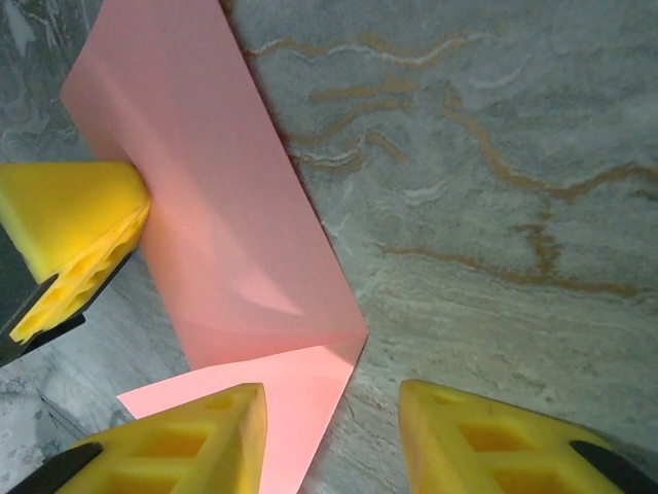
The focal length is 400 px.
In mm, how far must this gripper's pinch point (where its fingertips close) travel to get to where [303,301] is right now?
25

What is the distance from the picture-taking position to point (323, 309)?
0.099 metres

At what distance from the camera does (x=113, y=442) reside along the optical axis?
0.214 ft

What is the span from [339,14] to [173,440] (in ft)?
0.263

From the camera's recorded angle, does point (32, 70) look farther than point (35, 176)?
Yes

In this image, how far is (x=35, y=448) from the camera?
590mm

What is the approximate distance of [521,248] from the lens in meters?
0.063

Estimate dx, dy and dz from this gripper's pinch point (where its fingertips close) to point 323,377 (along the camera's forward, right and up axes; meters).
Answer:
(0.016, -0.003, 0.000)

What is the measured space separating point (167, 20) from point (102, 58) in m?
0.039

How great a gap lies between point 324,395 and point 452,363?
0.046 metres

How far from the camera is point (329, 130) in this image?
0.255ft

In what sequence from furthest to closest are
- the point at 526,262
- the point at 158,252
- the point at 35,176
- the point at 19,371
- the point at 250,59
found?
the point at 19,371 > the point at 158,252 > the point at 35,176 > the point at 250,59 > the point at 526,262

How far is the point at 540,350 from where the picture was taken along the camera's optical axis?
68mm

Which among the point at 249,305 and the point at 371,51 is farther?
the point at 249,305

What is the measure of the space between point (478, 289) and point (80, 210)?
0.109m

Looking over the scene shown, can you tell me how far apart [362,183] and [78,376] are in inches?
14.63

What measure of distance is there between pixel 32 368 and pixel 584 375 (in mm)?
658

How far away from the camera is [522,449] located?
0.066 m

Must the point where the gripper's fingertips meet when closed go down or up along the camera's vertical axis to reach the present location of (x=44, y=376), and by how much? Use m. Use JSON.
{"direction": "down", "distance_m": 0.122}

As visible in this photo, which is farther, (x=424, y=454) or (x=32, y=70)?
(x=32, y=70)

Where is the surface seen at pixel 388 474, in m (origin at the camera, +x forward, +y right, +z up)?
(0.110, 0.016, -0.063)

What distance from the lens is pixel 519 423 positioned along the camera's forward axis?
0.226 feet

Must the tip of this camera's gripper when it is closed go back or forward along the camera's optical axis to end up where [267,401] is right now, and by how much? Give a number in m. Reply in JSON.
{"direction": "forward", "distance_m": 0.040}

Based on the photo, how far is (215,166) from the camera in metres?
0.104

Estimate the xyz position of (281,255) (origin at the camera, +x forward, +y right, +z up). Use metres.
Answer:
(0.102, -0.012, -0.002)

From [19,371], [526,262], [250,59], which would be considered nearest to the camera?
[526,262]

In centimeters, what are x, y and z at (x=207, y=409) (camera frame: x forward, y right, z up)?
(7.6, -2.4, -3.1)
